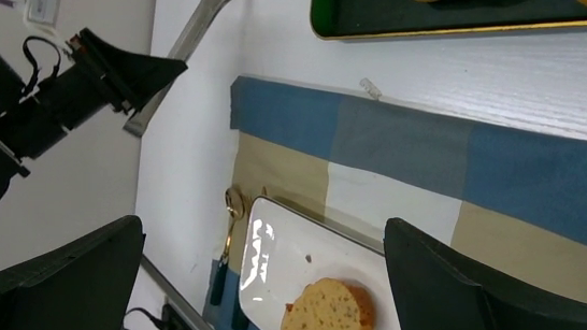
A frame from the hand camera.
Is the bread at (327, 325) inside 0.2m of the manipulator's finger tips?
nope
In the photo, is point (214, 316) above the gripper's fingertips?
nope
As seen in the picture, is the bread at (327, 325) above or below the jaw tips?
below
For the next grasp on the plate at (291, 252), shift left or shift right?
right
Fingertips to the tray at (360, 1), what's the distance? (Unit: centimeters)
about 32.9cm
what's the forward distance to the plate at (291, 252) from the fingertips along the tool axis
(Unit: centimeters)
about 15.4cm
